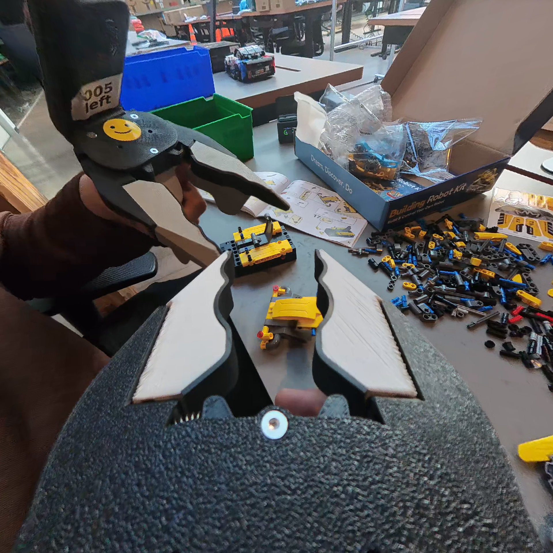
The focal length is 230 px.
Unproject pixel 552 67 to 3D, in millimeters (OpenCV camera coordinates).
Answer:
(400, -303, 337)

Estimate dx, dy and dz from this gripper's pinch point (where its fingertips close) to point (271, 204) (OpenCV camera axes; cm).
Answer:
(-0.5, -5.5, 6.8)

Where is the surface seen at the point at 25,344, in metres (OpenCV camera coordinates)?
(-0.240, 0.065, 0.222)

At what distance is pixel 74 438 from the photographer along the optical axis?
5.2 cm

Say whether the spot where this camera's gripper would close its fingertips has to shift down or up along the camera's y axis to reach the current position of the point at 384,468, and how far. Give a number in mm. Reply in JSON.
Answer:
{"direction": "down", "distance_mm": 51}

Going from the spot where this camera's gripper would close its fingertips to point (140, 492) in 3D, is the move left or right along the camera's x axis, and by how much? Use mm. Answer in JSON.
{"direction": "left", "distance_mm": 24}

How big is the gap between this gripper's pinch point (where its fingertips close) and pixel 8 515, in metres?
0.25

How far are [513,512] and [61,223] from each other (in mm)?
357

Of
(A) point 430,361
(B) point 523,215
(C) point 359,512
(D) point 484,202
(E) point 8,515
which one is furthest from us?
(D) point 484,202

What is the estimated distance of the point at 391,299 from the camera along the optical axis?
29.5cm

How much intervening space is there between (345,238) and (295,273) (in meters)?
0.10

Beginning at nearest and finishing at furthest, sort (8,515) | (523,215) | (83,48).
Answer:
1. (83,48)
2. (8,515)
3. (523,215)

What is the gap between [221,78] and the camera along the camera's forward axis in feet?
2.91

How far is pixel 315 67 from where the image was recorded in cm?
83.8

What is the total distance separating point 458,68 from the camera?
439mm

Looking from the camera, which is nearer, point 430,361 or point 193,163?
point 430,361

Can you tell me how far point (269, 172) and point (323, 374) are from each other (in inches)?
19.45

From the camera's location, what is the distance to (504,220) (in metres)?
0.36

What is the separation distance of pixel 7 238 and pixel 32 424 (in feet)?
0.70

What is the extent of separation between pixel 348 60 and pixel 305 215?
15.773ft

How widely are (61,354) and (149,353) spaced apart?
0.27m

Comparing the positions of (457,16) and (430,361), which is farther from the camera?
(457,16)

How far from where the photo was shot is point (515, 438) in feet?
0.65

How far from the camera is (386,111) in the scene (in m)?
0.52

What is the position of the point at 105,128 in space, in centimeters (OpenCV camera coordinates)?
(-13.1, -11.4, 17.8)

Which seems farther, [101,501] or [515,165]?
[515,165]

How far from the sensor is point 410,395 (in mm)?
62
